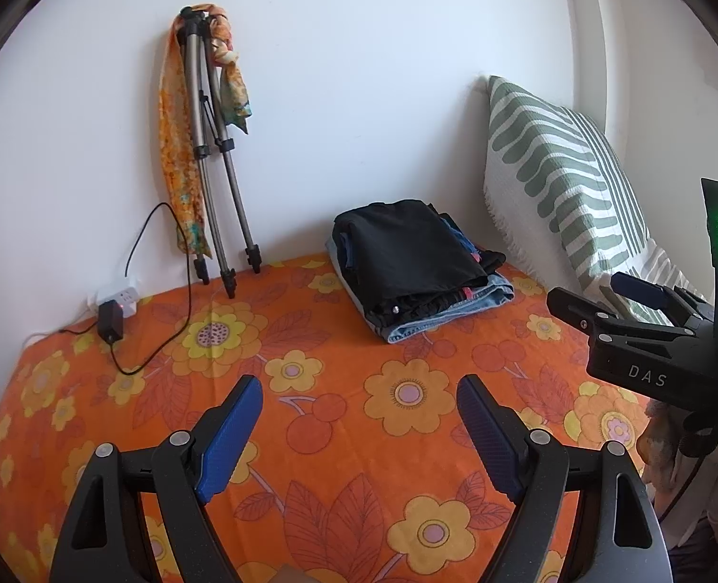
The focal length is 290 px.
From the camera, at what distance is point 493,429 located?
0.075m

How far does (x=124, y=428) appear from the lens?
0.241 m

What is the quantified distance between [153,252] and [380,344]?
0.445 meters

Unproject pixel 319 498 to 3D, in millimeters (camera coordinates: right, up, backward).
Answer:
(-35, -180, -207)

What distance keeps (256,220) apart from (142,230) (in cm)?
22.5

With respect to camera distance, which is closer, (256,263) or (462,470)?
(462,470)

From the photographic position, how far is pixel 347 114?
1.568 ft

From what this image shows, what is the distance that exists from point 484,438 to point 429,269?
0.310 m

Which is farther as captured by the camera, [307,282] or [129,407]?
[307,282]

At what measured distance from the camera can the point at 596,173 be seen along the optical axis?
0.523 meters

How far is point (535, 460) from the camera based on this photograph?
0.060 meters

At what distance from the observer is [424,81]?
0.487m

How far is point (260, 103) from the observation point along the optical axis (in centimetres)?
40.5

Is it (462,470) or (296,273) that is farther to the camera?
(296,273)

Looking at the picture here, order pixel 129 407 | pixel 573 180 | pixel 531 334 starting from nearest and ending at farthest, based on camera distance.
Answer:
pixel 129 407 < pixel 531 334 < pixel 573 180

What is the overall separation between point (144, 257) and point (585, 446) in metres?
0.736

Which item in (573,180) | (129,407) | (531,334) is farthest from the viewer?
(573,180)

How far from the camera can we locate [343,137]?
0.500 meters

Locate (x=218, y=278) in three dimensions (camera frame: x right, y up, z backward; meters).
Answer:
(-0.276, 0.026, -0.527)

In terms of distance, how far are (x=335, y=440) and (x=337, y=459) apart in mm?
21

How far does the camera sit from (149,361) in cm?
33.4

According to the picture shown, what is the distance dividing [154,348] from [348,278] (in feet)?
1.075

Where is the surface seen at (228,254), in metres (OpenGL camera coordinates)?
(-0.251, 0.071, -0.520)
